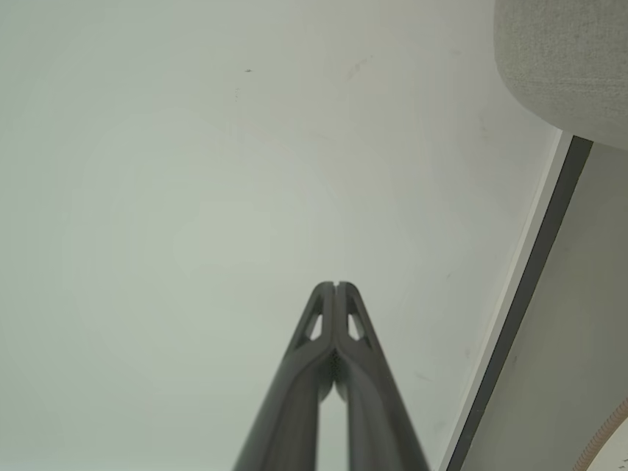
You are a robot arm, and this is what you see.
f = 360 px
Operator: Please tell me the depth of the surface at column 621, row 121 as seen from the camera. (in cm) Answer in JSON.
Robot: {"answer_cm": 22.3}
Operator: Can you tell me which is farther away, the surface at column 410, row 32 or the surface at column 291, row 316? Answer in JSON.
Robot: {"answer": "surface at column 291, row 316"}
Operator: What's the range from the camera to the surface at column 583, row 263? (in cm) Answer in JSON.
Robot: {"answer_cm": 60.4}
